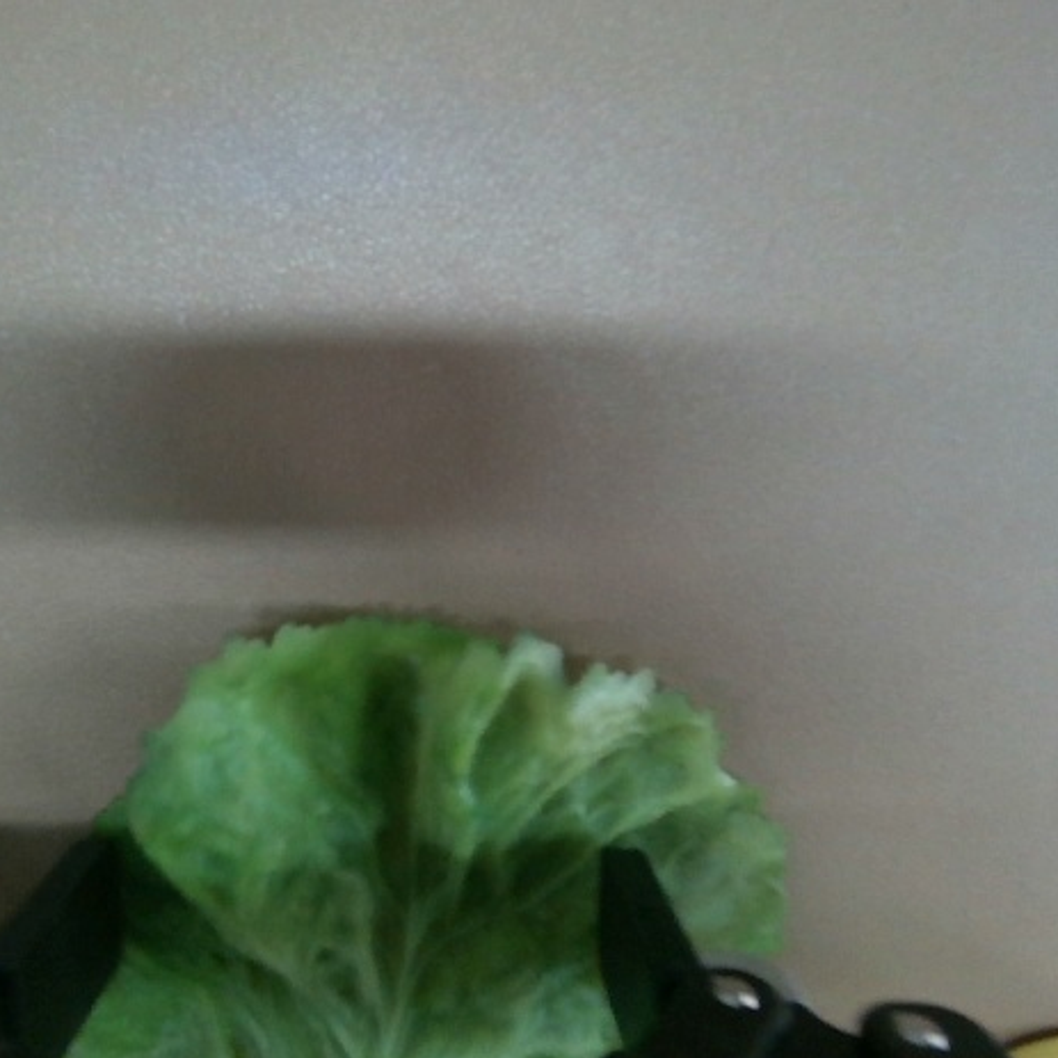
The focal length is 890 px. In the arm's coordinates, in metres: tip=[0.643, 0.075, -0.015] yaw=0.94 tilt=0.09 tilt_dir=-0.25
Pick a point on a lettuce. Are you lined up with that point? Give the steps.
Lettuce: pixel (364, 821)
Going straight down, the gripper lands at: (365, 873)
Offset right in the image ≈ 0.001 m
Offset up in the image ≈ 0.023 m
Image right, in the arm's axes = (cos(yaw), sin(yaw)) = (cos(0.94), sin(0.94)) = (0.590, 0.808)
Image up, in the arm's axes = (-sin(yaw), cos(yaw)) = (-0.808, 0.590)
Move = offset right · image right + offset up · image up = 0.001 · (0.590, 0.808) + 0.023 · (-0.808, 0.590) = (-0.018, 0.014) m
New position = tip + move = (0.643, 0.075) + (-0.018, 0.014) = (0.625, 0.089) m
Length of the move = √((-0.018)² + 0.014²) = 0.023 m
Lined up (within 0.02 m)? 0.023 ≥ 0.02, so no
